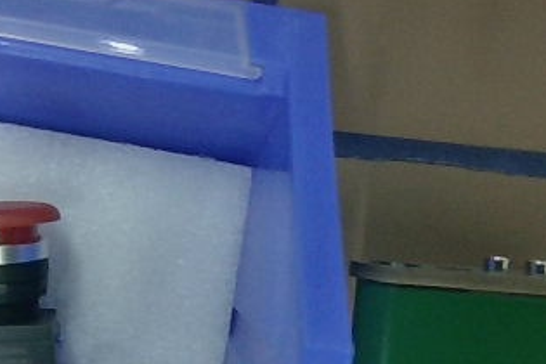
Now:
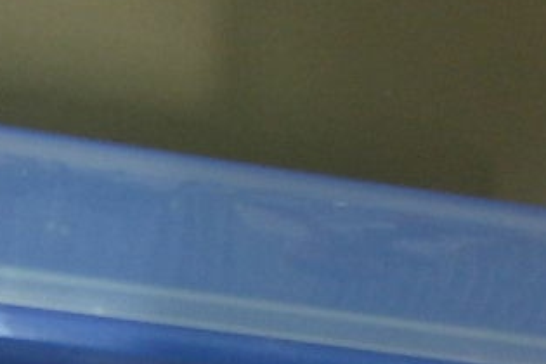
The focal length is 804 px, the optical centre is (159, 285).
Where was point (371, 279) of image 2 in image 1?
[53, 12]
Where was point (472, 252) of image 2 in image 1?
[117, 4]
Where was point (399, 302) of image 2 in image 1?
[65, 22]
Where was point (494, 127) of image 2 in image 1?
out of view
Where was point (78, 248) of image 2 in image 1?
out of view
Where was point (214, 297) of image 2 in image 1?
out of view
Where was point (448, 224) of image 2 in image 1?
out of view
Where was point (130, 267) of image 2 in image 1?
out of view
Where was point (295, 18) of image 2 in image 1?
out of view
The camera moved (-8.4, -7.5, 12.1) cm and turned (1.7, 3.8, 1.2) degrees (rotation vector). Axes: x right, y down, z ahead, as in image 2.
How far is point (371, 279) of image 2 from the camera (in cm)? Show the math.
Same point in image 1: (53, 12)
Lens distortion: small
Without the rotation = (53, 12) rotated by (-1.7, -3.8, -1.2) degrees = (-6, 38)
Parallax in x = -6 - 371 = -377 px
Pixels from centre = -6 - 159 = -165 px
Depth = (focal length * move right - pixels from centre * move ahead) / parallax = (804 * (-8.4) - (-165) * 12.1) / (-377) = (-6753.6 - (-1996.5)) / (-377) = -4757.1 / (-377) = 12.6 cm
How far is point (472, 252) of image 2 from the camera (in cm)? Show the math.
Same point in image 1: (117, 4)
Lens distortion: small
Without the rotation = (117, 4) rotated by (-1.7, -3.8, -1.2) degrees = (58, 30)
Parallax in x = 58 - 472 = -414 px
Pixels from centre = 58 - 159 = -101 px
Depth = (focal length * move right - pixels from centre * move ahead) / parallax = (804 * (-8.4) - (-101) * 12.1) / (-414) = (-6753.6 - (-1222.1)) / (-414) = -5531.5 / (-414) = 13.4 cm
